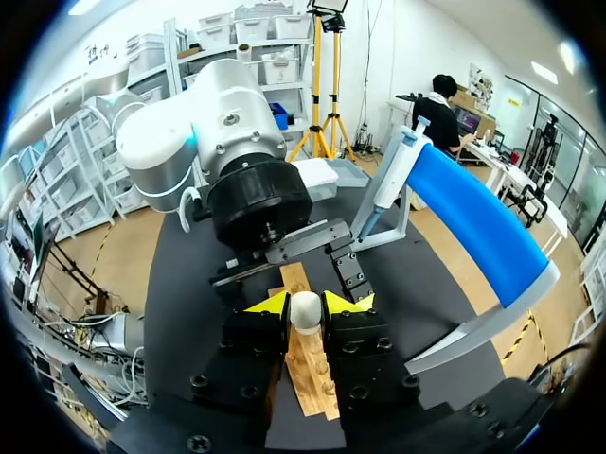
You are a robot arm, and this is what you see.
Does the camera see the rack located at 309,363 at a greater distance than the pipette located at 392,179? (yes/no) No
